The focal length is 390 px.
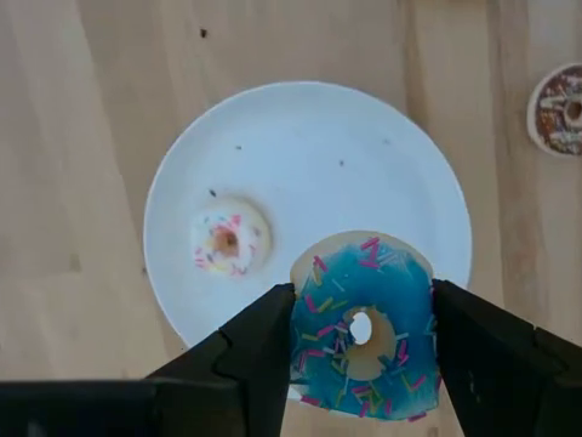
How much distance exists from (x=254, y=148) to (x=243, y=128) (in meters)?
0.01

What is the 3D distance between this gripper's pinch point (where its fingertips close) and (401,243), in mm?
20

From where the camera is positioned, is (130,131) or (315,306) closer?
(315,306)

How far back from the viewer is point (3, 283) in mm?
298

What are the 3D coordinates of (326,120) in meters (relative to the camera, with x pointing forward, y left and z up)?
(0.231, -0.021, 0.057)

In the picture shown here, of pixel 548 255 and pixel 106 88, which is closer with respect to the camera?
pixel 548 255

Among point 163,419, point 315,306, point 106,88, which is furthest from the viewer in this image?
point 106,88

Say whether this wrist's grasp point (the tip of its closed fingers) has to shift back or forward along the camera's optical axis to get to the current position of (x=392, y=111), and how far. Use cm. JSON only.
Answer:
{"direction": "forward", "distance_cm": 9.9}

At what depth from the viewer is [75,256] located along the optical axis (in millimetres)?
284

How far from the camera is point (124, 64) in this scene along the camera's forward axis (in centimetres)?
24.9

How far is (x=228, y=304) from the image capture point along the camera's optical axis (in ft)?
0.88

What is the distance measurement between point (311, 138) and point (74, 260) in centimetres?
18.6

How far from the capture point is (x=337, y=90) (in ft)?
0.69

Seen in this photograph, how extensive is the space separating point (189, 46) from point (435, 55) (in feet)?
0.47

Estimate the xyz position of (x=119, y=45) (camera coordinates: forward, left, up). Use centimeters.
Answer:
(24.7, 10.4, 10.5)

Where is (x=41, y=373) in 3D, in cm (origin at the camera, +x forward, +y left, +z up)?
(30.9, 18.8, -11.7)

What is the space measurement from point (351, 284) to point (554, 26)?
21.2 cm

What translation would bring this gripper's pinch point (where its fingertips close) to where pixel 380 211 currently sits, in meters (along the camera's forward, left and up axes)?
(0.131, -0.036, 0.024)

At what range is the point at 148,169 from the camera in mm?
261

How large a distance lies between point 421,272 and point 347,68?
0.17m

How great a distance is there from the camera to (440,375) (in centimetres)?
9.1

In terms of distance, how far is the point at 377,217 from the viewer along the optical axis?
0.24 meters

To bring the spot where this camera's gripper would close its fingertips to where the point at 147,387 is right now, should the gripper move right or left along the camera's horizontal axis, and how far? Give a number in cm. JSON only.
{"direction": "left", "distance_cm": 3.2}

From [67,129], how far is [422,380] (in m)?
0.27

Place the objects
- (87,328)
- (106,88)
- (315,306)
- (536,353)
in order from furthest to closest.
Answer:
(87,328) > (106,88) > (315,306) > (536,353)

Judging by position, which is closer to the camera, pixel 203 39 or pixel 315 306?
pixel 315 306

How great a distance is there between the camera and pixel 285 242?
0.25 m
